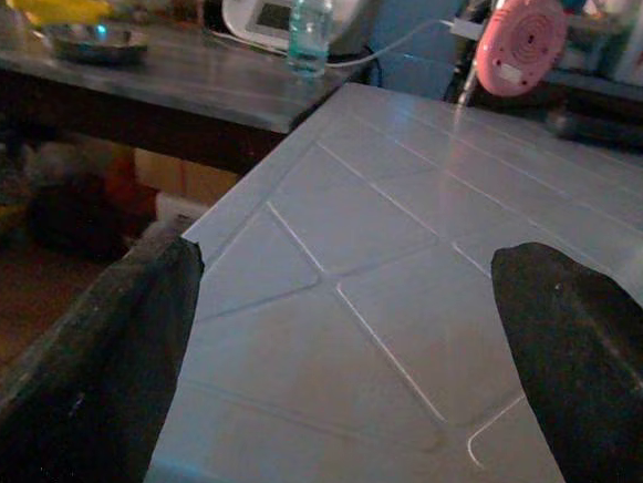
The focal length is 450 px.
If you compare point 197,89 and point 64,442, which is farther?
point 197,89

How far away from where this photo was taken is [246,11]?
86.5 cm

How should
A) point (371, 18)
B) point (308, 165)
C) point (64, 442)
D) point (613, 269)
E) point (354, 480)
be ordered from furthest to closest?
point (371, 18)
point (308, 165)
point (613, 269)
point (354, 480)
point (64, 442)

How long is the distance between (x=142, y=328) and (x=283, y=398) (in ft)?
0.381

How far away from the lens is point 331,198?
1.133 feet

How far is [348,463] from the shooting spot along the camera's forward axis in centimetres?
15.6

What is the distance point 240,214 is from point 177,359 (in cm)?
21.8

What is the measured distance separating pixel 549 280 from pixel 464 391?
0.132 meters

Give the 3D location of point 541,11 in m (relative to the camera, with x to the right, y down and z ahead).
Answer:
(0.312, -0.325, 0.633)

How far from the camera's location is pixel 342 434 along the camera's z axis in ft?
0.545

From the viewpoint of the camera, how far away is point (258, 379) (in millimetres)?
180

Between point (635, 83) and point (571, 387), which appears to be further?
point (635, 83)

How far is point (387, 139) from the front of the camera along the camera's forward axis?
1.692 ft

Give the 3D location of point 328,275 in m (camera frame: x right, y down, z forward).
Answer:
(0.004, 0.019, 0.254)

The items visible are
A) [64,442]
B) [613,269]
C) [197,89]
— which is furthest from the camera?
[197,89]

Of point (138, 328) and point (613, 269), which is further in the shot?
point (613, 269)

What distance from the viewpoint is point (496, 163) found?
1.643 ft

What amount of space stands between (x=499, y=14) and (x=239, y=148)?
16.39 inches

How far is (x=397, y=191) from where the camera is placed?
1.253ft

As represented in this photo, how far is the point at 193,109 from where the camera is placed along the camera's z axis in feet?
1.769

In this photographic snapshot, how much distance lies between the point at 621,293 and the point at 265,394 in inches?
5.26

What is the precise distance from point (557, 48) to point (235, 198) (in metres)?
0.592

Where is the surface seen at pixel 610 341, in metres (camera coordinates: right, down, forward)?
(0.041, 0.014, 0.064)
